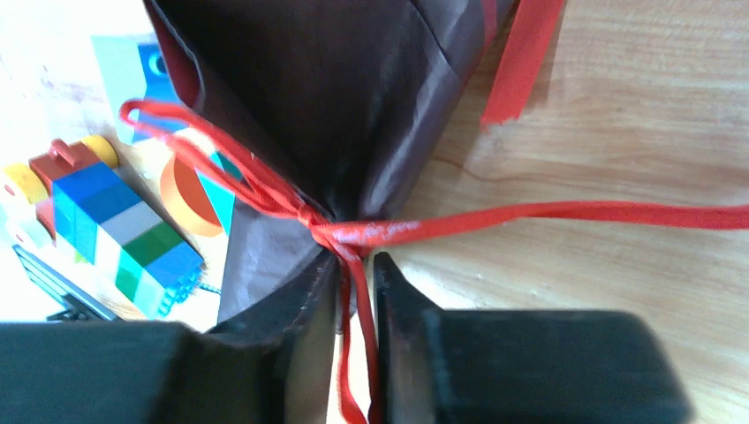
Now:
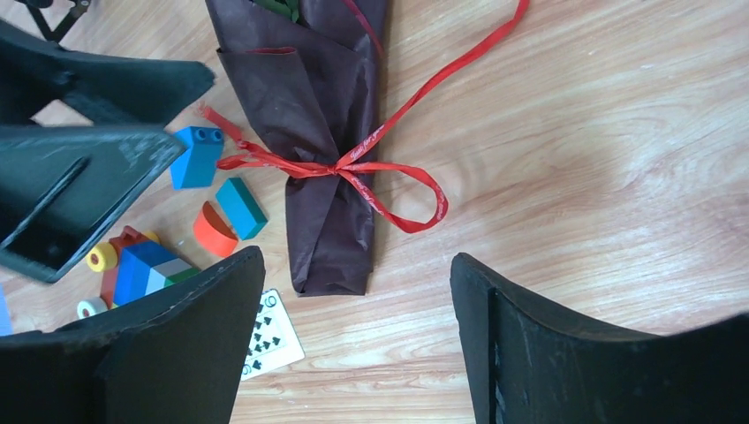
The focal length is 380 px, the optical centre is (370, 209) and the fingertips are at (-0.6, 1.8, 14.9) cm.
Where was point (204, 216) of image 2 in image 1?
[174, 176]
